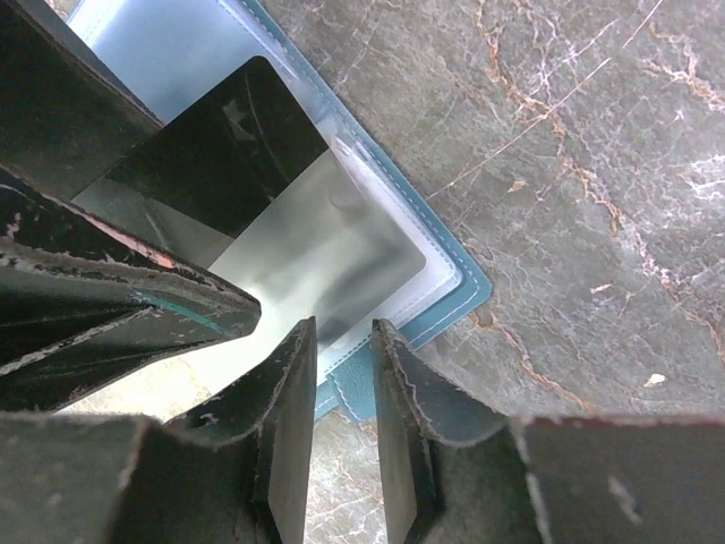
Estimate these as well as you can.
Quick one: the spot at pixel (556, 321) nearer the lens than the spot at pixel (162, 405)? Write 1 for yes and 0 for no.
1

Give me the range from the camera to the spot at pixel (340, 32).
6in

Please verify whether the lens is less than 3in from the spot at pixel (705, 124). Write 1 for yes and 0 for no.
0

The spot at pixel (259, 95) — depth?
5in

